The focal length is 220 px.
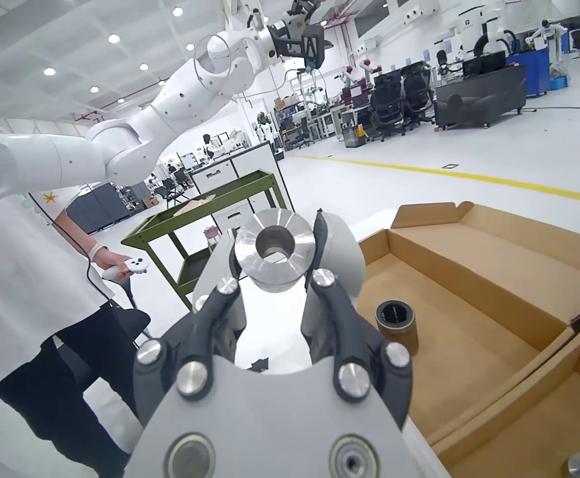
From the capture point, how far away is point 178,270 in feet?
7.781

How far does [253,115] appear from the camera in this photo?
5.865m

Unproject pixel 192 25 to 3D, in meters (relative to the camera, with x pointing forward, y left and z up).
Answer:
(4.298, 1.944, 4.387)

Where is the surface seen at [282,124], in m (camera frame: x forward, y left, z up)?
(5.934, 0.045, 2.965)

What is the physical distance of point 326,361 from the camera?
0.063 metres

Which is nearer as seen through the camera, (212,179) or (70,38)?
(212,179)

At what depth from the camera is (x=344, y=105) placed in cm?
426.0

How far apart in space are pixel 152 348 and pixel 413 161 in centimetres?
297.5

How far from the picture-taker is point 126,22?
11.787 ft

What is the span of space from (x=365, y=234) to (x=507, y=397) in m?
0.437

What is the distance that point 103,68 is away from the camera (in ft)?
14.490

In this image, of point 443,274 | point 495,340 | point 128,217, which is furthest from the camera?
point 128,217

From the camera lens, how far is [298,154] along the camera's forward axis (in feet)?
19.195

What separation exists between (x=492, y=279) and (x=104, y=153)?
68.2 centimetres

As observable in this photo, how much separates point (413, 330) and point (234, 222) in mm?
1823

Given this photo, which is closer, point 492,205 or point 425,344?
point 425,344

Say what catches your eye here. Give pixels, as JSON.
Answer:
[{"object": "silver metal ring", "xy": [275, 267]}]

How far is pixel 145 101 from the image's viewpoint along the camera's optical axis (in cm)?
568.4
